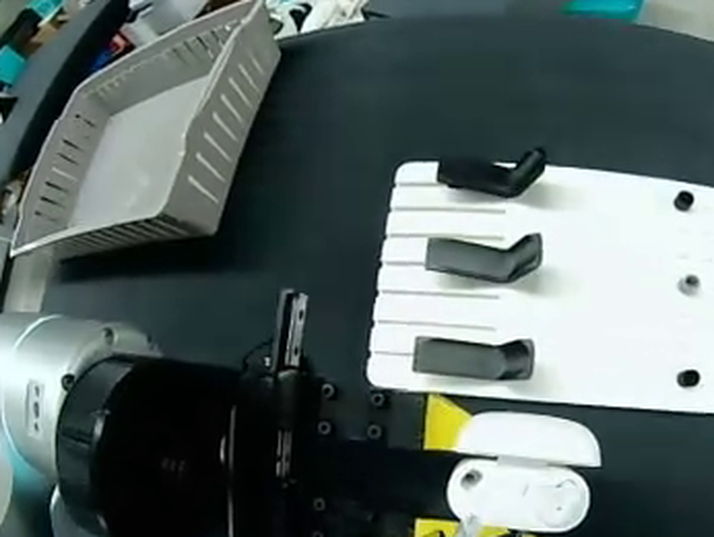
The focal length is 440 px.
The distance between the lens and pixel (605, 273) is 23.7 cm.
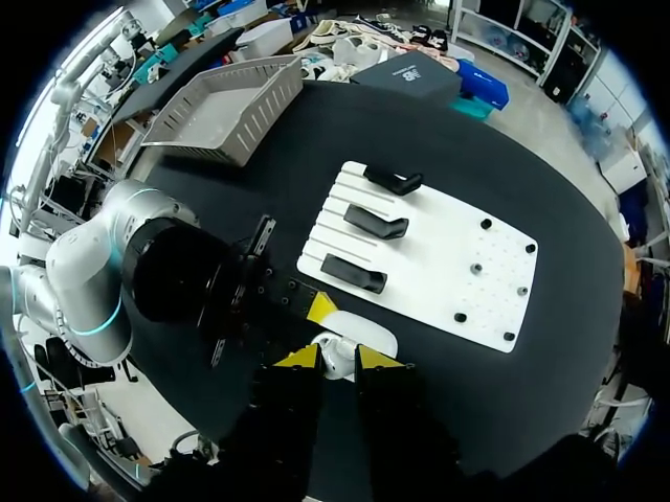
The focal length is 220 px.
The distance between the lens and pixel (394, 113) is 29.2 cm.
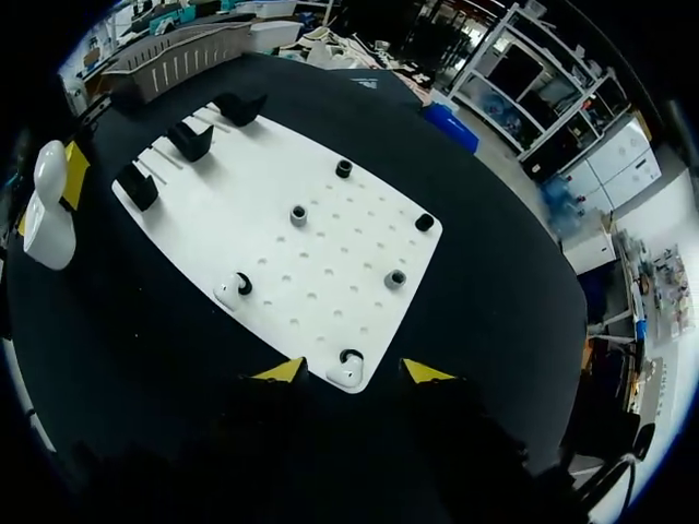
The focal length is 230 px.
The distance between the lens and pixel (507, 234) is 23.7 cm.
